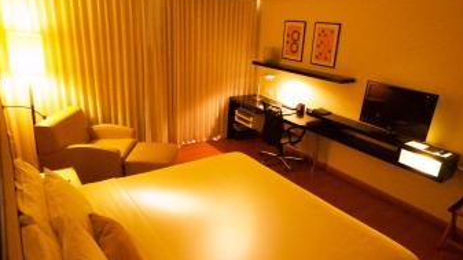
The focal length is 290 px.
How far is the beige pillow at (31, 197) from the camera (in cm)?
149.9
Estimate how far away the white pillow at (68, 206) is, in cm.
154.0
